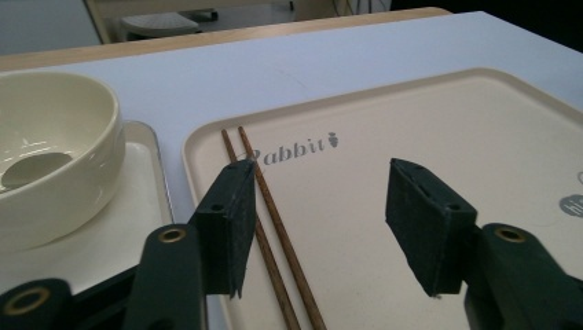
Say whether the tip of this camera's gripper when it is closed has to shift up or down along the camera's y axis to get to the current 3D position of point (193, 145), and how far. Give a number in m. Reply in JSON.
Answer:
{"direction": "up", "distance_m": 0.022}

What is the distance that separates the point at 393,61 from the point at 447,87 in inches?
3.10

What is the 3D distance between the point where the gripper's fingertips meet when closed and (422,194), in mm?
41

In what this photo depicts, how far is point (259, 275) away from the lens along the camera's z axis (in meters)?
0.173

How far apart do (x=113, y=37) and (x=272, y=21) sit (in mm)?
1041

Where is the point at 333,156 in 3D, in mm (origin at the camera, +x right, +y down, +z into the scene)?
(35, -7, 248)

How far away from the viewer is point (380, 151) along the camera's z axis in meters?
0.255

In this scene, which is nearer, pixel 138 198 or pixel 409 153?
pixel 138 198

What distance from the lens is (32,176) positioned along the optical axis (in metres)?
0.190

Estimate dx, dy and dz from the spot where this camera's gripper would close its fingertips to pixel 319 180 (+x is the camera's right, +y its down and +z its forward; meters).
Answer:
(0.011, 0.006, 0.115)

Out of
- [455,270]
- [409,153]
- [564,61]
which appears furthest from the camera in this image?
[564,61]

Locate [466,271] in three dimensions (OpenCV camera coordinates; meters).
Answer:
(0.043, 0.026, 0.072)

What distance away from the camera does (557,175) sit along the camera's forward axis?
24.7 centimetres

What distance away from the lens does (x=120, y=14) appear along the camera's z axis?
1.173m

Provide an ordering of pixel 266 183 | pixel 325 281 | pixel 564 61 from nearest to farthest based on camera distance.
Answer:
pixel 325 281 → pixel 266 183 → pixel 564 61

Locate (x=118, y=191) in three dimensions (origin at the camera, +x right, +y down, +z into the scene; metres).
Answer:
(-0.122, 0.020, 0.210)

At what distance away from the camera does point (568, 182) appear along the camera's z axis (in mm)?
242

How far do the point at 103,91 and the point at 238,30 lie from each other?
0.339 meters

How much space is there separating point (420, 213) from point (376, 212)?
0.438 feet

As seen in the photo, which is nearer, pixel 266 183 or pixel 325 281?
pixel 325 281

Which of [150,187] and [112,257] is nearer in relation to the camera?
[112,257]

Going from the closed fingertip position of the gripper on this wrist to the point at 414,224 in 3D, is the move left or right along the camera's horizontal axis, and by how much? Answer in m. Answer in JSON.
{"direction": "right", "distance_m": 0.024}

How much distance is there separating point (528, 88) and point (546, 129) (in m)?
0.067

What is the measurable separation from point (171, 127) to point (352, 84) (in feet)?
0.652

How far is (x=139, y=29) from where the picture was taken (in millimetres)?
1578

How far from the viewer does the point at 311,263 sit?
0.180 m

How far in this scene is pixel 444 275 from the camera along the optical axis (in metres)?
0.073
